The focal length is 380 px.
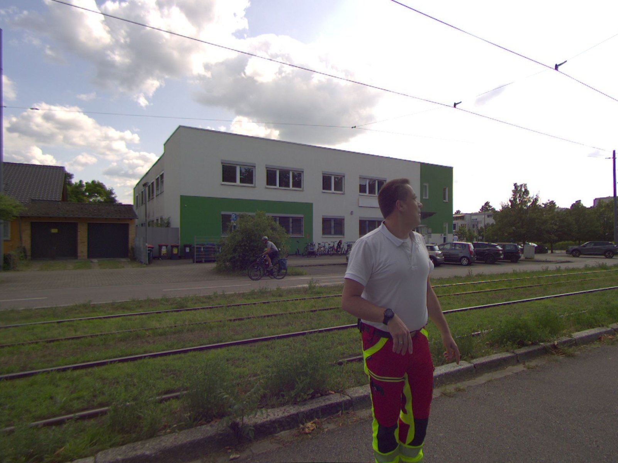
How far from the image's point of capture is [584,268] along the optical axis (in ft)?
54.0

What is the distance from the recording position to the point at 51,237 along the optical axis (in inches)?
950

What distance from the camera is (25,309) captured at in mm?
7695

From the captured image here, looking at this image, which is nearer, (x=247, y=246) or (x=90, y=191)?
(x=247, y=246)

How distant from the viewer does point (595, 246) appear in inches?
1411

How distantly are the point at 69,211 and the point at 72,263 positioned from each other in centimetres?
472

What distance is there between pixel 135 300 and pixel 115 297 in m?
1.82

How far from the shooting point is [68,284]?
13.7 m

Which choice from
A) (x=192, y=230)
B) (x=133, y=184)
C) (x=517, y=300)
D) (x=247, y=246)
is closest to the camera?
(x=517, y=300)

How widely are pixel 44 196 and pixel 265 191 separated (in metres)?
15.3

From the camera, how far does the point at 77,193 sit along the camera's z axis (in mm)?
41070

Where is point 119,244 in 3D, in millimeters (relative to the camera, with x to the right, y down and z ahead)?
(-12716, 835, 26077)

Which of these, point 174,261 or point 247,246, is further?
point 174,261

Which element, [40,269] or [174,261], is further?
[174,261]

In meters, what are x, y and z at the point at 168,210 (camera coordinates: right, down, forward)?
(-11.16, -1.62, 30.69)

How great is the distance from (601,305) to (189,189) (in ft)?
84.3

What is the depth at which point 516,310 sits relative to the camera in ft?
24.4

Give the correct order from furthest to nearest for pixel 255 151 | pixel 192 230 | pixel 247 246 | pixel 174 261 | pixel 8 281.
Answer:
pixel 255 151 > pixel 192 230 > pixel 174 261 > pixel 247 246 > pixel 8 281

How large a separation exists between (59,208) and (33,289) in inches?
586

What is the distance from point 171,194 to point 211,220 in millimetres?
3760

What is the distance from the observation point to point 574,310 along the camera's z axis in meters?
6.90

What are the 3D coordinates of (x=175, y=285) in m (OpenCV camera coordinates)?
(-4.40, 1.72, 12.76)

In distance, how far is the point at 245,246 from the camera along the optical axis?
18.5m
